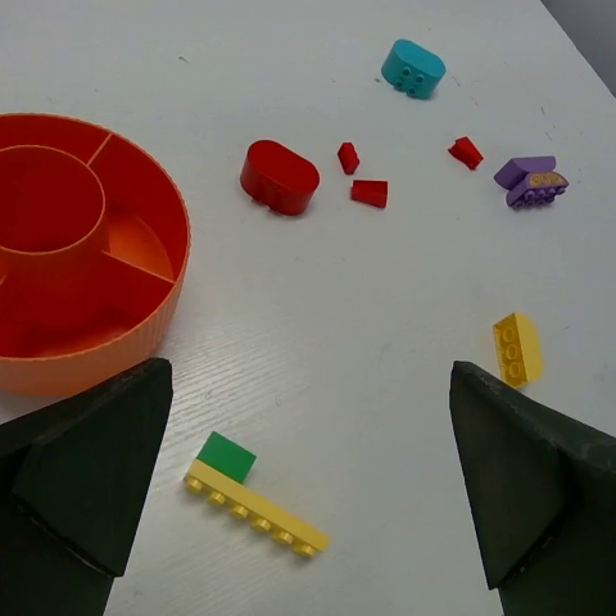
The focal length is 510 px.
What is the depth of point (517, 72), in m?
0.650
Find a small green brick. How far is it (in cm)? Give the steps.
Pixel: (221, 452)
Edge pixels: (205, 444), (249, 470)
Apparent size = sqrt((249 - 205)**2 + (470 - 444)**2) = 51 px
Real size ~ 3.1 cm
Depth = focal length * real size / apparent size = 510 * 3.1 / 51 = 31.0 cm
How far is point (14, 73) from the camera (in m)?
0.396
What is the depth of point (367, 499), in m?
0.355
